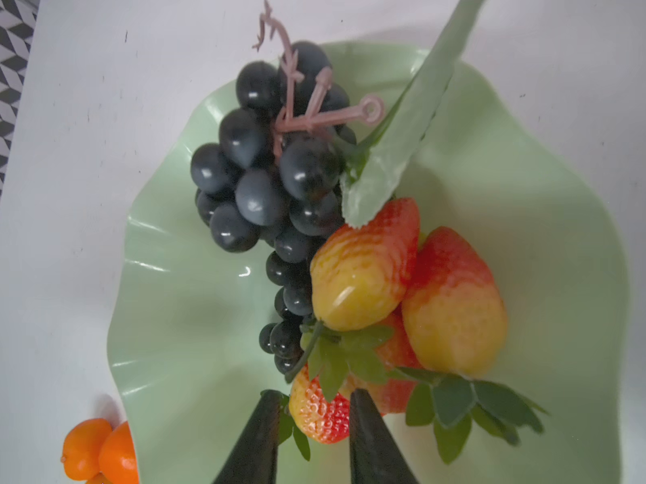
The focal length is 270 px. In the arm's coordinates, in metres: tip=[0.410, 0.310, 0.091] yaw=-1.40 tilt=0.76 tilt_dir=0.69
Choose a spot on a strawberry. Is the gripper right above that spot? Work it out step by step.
Strawberry: at (318, 419)
Where the gripper would land: (313, 390)
Offset right in the picture ~ -0.006 m
Offset up in the picture ~ -0.019 m
Picture right, in the arm's axes = (cos(yaw), sin(yaw)) = (cos(-1.40), sin(-1.40)) = (0.170, -0.985)
Picture up, in the arm's axes = (-sin(yaw), cos(yaw)) = (0.985, 0.170)
Move = offset right * picture right + offset up * picture up = -0.006 * (0.170, -0.985) + (-0.019) * (0.985, 0.170) = (-0.020, 0.003) m
Target = tip + move = (0.410, 0.310) + (-0.020, 0.003) = (0.390, 0.313) m
Distance to move = sqrt((-0.020)**2 + 0.003**2) = 0.02022 m
Lined up (within 0.02 m)? 0.02022 >= 0.02, so no
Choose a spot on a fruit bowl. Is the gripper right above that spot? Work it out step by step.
Fruit bowl: at (165, 313)
Where the gripper would land: (313, 390)
Offset right in the picture ~ -0.110 m
Offset up in the picture ~ 0.023 m
Picture right, in the arm's axes = (cos(yaw), sin(yaw)) = (cos(-1.40), sin(-1.40)) = (0.170, -0.985)
Picture up, in the arm's axes = (-sin(yaw), cos(yaw)) = (0.985, 0.170)
Move = offset right * picture right + offset up * picture up = -0.110 * (0.170, -0.985) + 0.023 * (0.985, 0.170) = (0.004, 0.112) m
Target = tip + move = (0.410, 0.310) + (0.004, 0.112) = (0.414, 0.422) m
Distance to move = sqrt(0.004**2 + 0.112**2) = 0.112 m
Lined up (within 0.02 m)? 0.112 >= 0.02, so no
